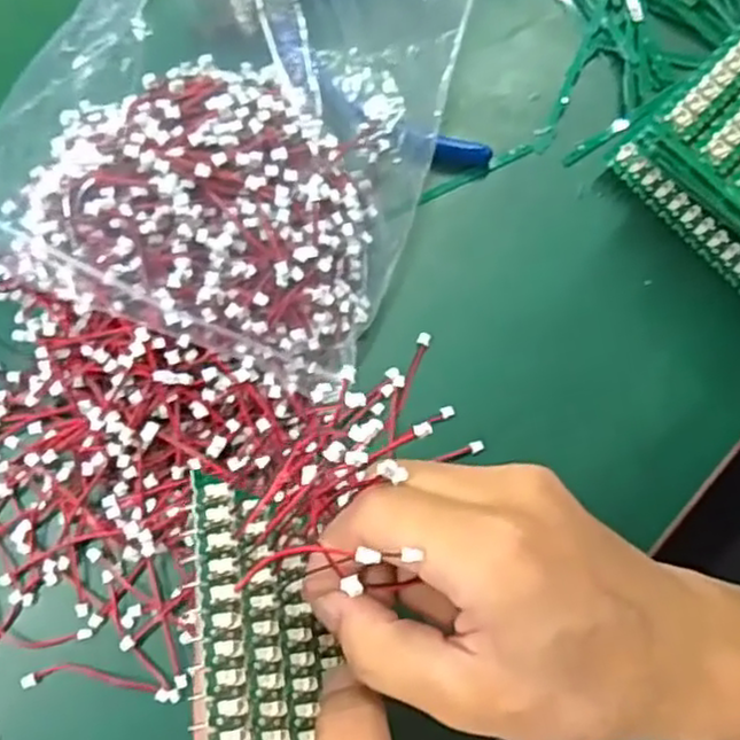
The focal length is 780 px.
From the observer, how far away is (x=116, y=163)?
283 millimetres

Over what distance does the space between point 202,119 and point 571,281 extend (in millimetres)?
162

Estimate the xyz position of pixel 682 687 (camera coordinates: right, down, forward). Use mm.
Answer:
(86, 88, 206)

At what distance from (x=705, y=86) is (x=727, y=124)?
16mm

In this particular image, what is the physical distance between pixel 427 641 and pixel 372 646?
1.6 centimetres

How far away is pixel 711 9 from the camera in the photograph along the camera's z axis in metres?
0.360

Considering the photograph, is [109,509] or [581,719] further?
[109,509]

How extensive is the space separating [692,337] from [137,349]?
22.4cm

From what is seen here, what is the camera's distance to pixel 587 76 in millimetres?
357

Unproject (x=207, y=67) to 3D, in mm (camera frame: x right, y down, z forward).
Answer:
(-61, -112, 309)

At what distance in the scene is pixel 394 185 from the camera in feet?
1.095

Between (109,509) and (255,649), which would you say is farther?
(109,509)

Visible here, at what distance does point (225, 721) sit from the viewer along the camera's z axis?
192mm

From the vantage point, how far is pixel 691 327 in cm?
33.0

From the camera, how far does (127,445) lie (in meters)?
0.296

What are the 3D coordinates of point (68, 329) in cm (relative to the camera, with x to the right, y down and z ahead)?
(-11.0, -1.3, 29.4)

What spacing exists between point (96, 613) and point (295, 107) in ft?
0.688

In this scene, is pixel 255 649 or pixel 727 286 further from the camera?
pixel 727 286

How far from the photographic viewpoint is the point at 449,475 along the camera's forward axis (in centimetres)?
21.9

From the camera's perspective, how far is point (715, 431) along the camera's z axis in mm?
321

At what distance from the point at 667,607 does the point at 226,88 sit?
9.16 inches
